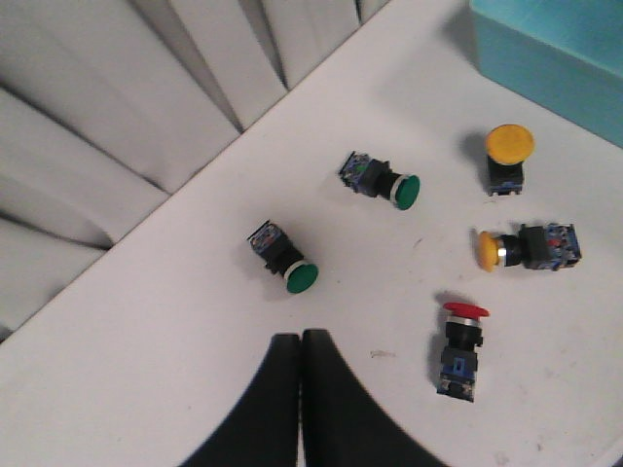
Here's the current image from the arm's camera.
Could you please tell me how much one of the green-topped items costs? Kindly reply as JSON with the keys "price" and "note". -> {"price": null, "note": "The price can't be told from the photo."}
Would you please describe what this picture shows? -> Five small push-button switches with coloured caps lie scattered on a white surface, with grey pleated material at the upper left, part of a light blue container at the upper right, and a dark gripper at the bottom.
Measure the straight-line distance from the red-capped button at (459, 344) to point (77, 317). -> From the red-capped button at (459, 344) to point (77, 317) it is 43.5 cm.
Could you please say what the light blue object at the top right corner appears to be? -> A light blue bin or tray, partly in view.
